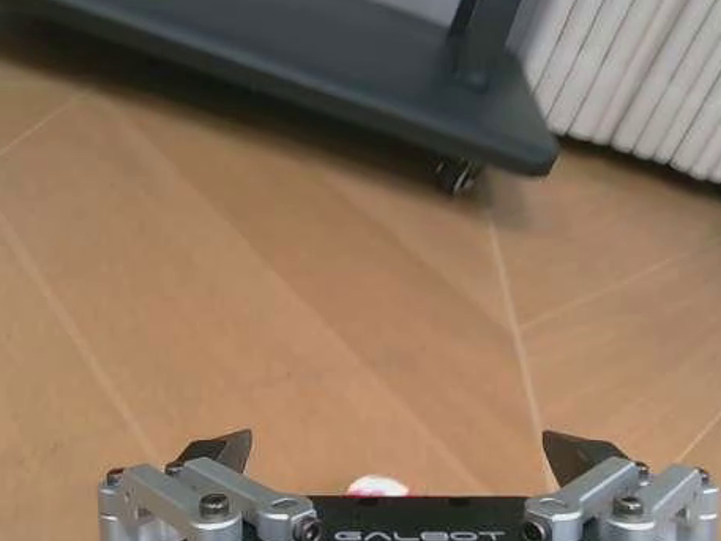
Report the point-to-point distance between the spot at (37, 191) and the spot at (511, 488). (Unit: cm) Approximately 37.5 centimeters.
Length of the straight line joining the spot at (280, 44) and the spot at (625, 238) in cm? Approximately 43.1 centimeters.
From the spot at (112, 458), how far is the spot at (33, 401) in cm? Approximately 5.1 centimeters.
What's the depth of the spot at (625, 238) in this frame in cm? Approximately 70.1 centimeters.
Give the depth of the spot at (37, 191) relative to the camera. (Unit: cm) Approximately 43.9 centimeters.
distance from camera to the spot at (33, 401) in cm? Approximately 30.2 centimeters.
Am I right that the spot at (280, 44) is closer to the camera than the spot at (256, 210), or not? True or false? False.
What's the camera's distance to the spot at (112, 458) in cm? Approximately 28.9 centimeters.
